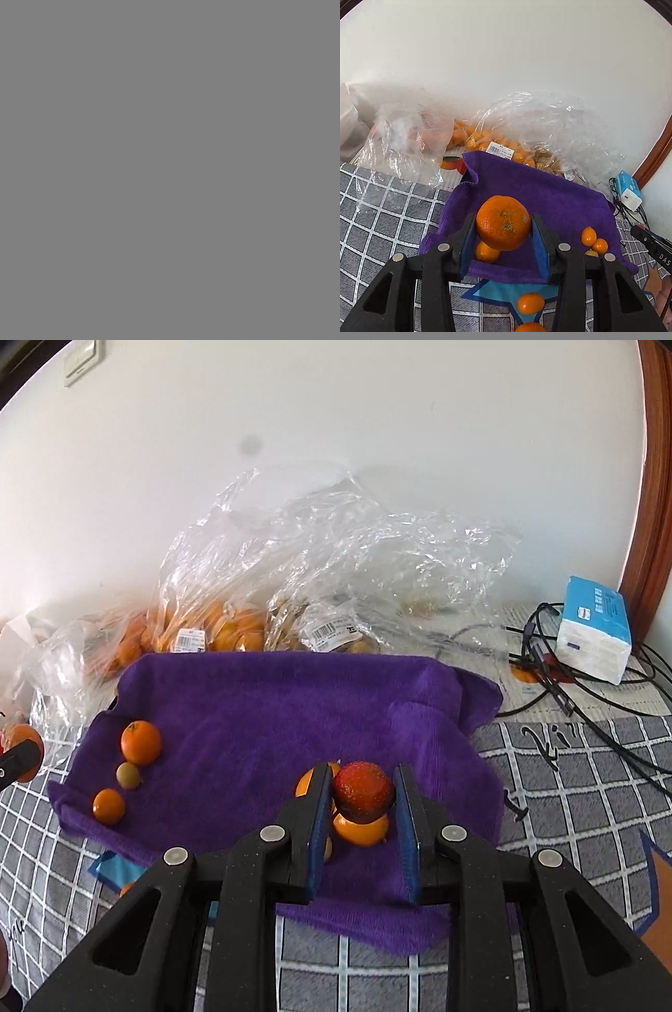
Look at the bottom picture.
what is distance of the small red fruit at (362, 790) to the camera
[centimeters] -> 10.0 centimeters.
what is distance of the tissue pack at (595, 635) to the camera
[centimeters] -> 24.2 centimeters.
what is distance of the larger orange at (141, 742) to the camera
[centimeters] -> 24.3 centimeters.
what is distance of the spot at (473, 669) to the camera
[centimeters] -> 28.9 centimeters.
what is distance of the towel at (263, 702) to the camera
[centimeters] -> 29.7 centimeters.
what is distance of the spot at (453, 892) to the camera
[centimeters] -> 5.6 centimeters.
